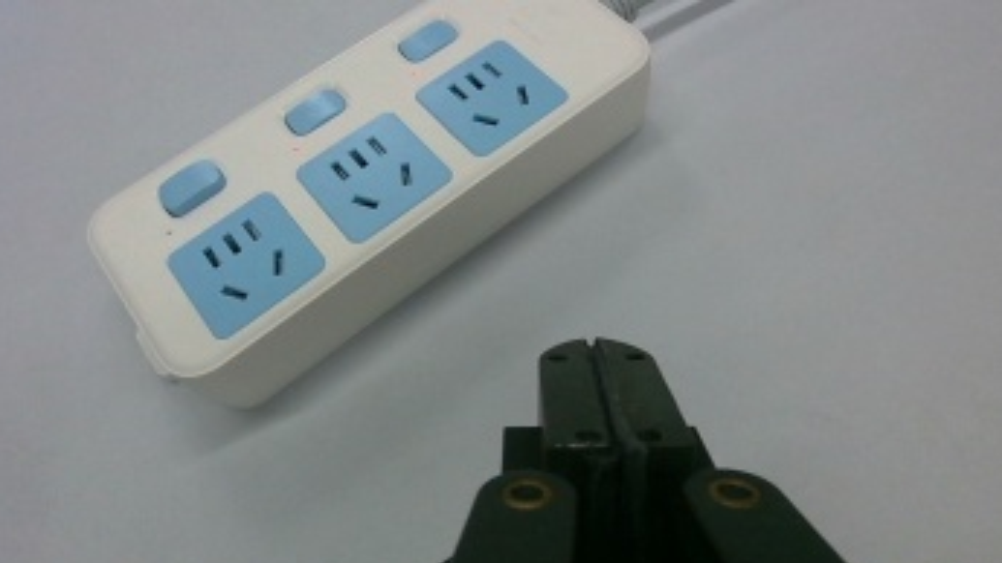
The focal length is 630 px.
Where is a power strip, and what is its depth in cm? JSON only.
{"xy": [376, 190], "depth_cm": 17.4}
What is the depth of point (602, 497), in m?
0.081
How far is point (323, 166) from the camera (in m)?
0.179
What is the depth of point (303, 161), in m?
0.181
